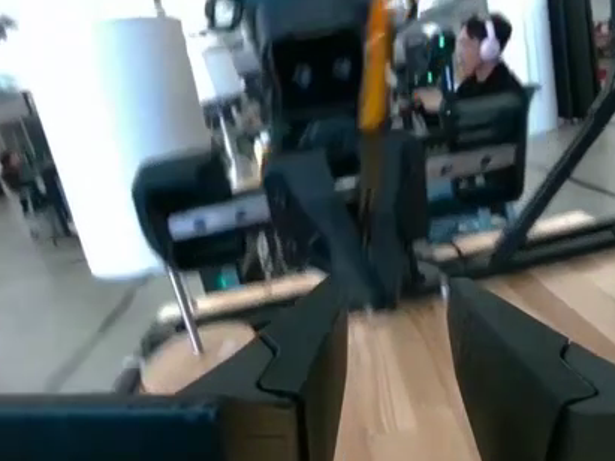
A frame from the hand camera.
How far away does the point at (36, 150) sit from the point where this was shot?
5.08 m
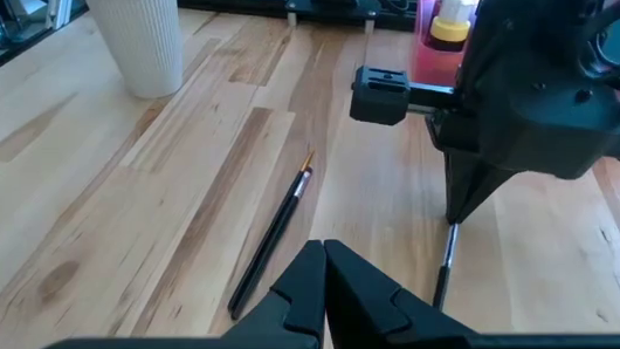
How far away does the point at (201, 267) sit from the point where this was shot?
0.25 m
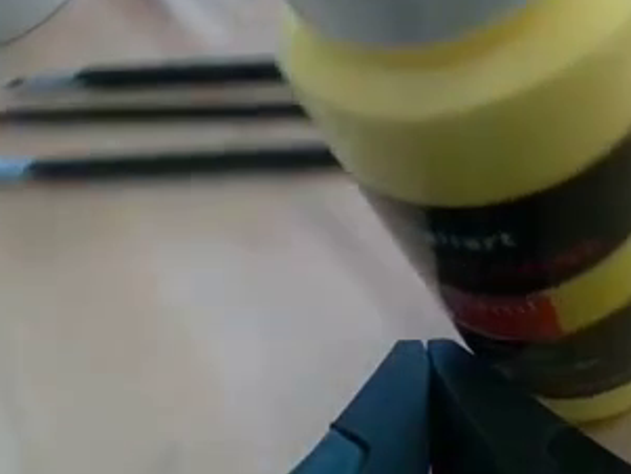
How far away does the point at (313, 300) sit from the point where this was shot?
0.14 m
